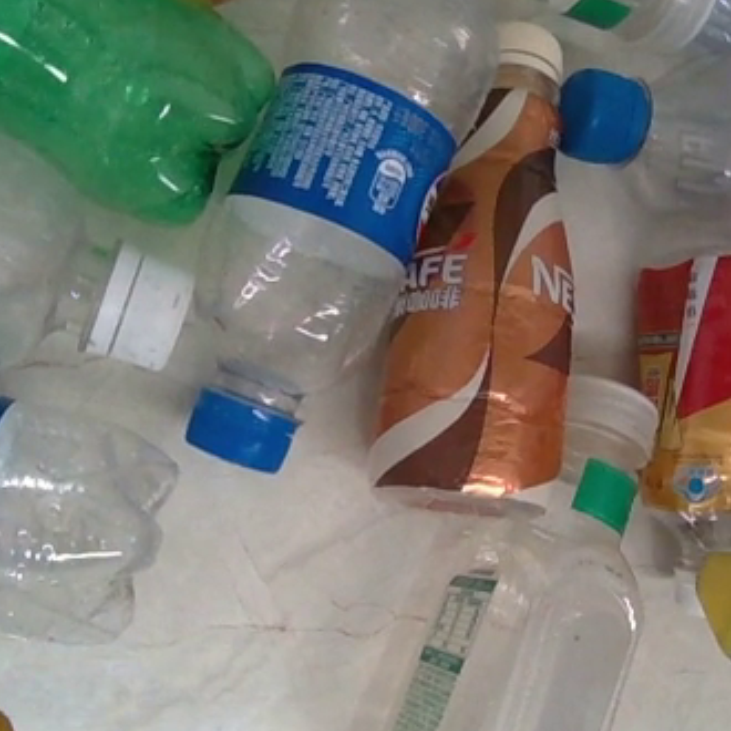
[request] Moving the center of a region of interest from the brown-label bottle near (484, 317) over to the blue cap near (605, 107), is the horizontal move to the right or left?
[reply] right
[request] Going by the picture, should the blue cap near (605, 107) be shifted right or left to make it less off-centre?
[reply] left
